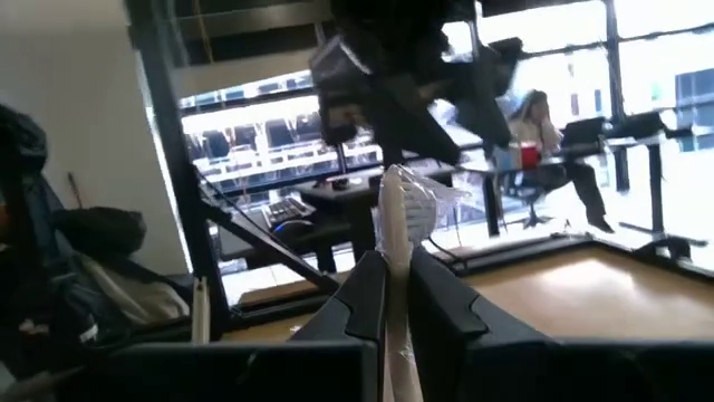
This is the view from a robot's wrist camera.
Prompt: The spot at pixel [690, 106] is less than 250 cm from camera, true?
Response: no

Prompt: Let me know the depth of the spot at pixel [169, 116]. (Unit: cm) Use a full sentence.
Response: From the lens, the spot at pixel [169, 116] is about 56.2 cm away.

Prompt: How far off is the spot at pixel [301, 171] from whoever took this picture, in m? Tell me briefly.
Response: The depth of the spot at pixel [301, 171] is 3.345 m.

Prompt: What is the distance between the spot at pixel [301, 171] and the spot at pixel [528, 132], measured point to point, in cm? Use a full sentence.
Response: The distance of the spot at pixel [301, 171] from the spot at pixel [528, 132] is about 198.5 cm.

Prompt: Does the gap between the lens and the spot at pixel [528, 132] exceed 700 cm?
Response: no

